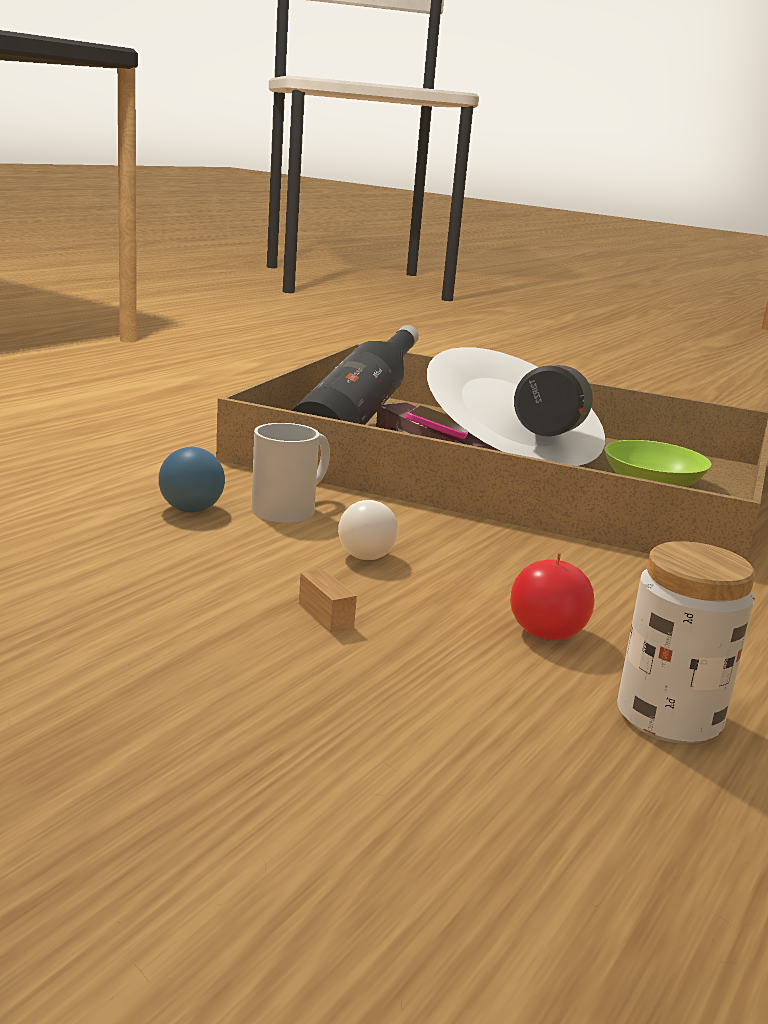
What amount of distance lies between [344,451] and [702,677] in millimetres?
547

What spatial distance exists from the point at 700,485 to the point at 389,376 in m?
0.41

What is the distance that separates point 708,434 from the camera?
4.502 ft

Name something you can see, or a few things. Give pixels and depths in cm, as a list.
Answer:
- block (327, 600): 82.6 cm
- ball (191, 479): 100.7 cm

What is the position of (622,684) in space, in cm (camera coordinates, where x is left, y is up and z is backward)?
(-17.2, -12.5, -74.0)

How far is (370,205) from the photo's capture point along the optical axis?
4.88m

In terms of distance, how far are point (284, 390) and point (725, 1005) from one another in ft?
3.15

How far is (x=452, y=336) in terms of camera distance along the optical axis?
2.03 metres

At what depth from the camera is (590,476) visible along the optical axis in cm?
104.3

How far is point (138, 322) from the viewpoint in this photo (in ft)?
6.25

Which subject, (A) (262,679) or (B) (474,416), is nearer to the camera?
(A) (262,679)

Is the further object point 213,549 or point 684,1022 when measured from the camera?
point 213,549

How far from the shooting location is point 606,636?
33.99 inches

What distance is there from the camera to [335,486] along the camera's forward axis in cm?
115.6

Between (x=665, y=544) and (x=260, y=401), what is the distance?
666 millimetres

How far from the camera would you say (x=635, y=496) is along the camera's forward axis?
40.62 inches

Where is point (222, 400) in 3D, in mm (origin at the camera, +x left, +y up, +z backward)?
(186, 128, -1178)

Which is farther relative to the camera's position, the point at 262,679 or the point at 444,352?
the point at 444,352
